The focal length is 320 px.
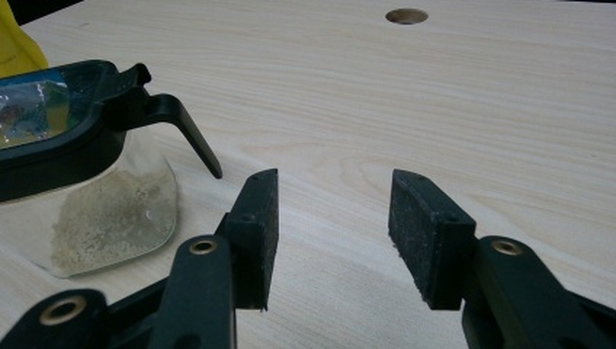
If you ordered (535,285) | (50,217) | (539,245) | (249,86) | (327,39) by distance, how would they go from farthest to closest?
(327,39) > (249,86) > (539,245) > (50,217) > (535,285)

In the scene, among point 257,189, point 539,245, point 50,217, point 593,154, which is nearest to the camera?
point 257,189

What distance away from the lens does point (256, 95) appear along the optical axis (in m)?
0.29

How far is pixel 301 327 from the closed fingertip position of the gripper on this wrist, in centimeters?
7.7

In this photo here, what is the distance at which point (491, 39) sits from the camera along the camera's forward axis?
0.32 meters

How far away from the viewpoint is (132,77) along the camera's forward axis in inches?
5.62

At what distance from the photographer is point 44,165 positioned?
0.397 feet

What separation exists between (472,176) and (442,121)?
59mm

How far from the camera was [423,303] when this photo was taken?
0.15 m

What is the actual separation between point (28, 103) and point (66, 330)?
0.499 feet

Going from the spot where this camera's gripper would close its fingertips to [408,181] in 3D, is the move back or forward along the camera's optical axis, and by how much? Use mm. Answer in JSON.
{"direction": "back", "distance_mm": 22}

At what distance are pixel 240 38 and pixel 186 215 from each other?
26.2 cm

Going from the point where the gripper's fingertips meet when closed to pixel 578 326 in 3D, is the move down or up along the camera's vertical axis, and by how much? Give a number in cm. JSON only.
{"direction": "down", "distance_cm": 1.7}

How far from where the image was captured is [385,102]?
0.875 feet

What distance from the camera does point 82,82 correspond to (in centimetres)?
15.7

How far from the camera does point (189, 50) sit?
0.37 m

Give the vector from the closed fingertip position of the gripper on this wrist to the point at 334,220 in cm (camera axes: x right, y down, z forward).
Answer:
(0.8, 2.1, 7.7)

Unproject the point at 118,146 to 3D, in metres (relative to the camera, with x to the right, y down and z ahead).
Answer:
(-0.085, -0.013, 0.141)

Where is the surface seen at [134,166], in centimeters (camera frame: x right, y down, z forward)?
(-8.9, -0.4, 16.1)

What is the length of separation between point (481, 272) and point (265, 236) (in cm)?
4.7

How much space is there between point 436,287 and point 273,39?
354 mm

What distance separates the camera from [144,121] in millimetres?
148

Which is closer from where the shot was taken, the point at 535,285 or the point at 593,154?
the point at 535,285

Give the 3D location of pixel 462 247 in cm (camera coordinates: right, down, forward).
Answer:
(3.5, 1.7, 7.1)

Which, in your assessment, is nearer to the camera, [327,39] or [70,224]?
[70,224]

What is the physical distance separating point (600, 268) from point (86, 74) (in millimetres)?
275

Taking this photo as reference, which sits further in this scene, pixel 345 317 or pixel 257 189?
pixel 345 317
